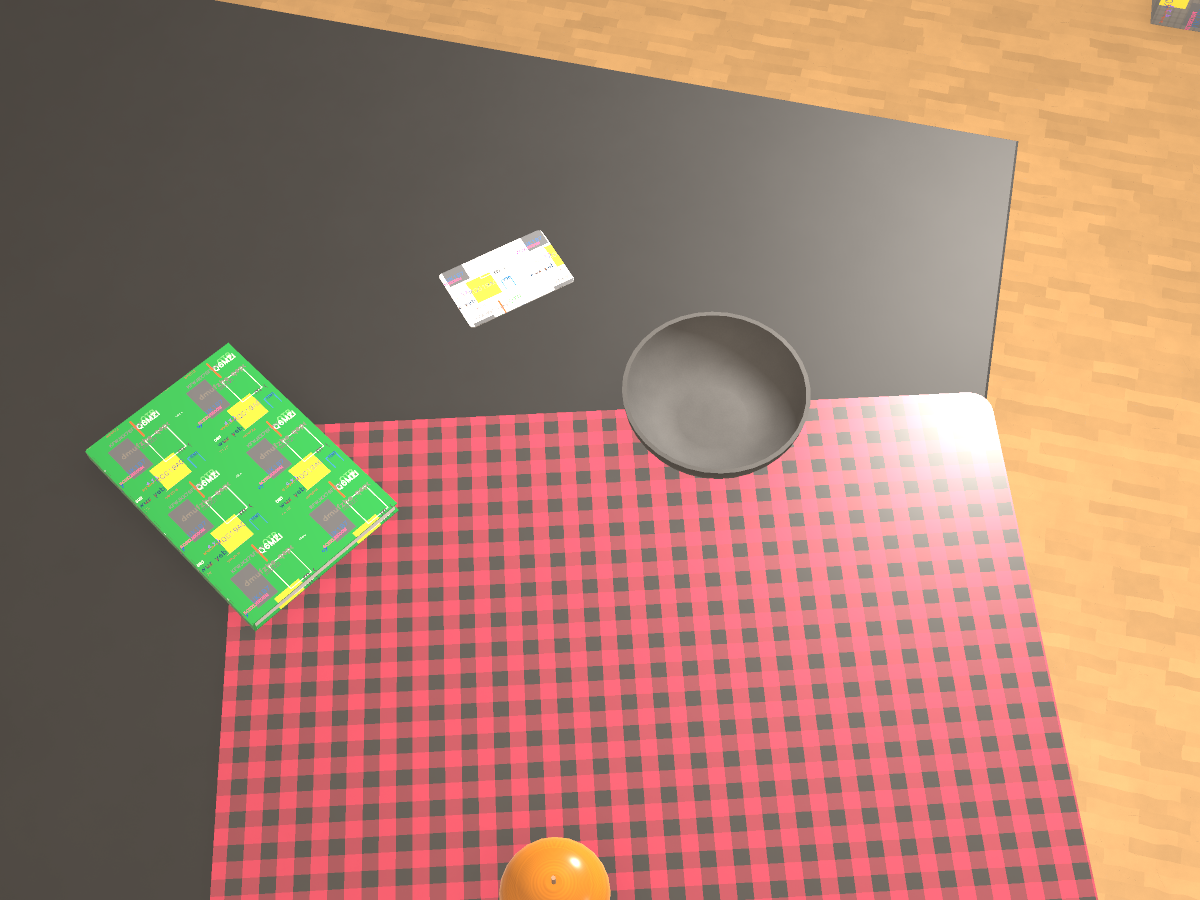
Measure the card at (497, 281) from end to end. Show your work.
True span ≈ 8.5 cm
Edge pixels: (455, 301), (557, 254)
Apparent span = √((557 - 455)² + (301 - 254)²) = 112 px
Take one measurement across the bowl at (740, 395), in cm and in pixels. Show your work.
True span ≈ 12.7 cm
Edge pixels: (622, 395), (810, 395)
Apparent span = 810 - 622 = 188 px
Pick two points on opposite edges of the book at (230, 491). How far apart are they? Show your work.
True span ≈ 12.4 cm
Edge pixels: (174, 545), (307, 418)
Apparent span = √((307 - 174)² + (545 - 418)²) = 184 px
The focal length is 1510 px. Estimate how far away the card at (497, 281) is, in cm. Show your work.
Depth = focal length · true span / apparent span = 1510 · 8.5 / 112 = 114.6 cm
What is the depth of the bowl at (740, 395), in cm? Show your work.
Depth = focal length · true span / apparent span = 1510 · 12.7 / 188 = 102.0 cm
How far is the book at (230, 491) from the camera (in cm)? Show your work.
Depth = focal length · true span / apparent span = 1510 · 12.4 / 184 = 101.8 cm
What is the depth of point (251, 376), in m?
1.057
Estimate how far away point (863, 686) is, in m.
0.960
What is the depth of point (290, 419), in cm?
104.0
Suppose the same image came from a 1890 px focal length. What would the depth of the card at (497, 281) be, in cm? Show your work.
Depth = focal length · true span / apparent span = 1890 · 8.5 / 112 = 143.4 cm
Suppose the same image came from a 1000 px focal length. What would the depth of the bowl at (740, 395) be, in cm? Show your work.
Depth = focal length · true span / apparent span = 1000 · 12.7 / 188 = 67.6 cm
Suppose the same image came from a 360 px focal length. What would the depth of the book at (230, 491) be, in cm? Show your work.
Depth = focal length · true span / apparent span = 360 · 12.4 / 184 = 24.3 cm
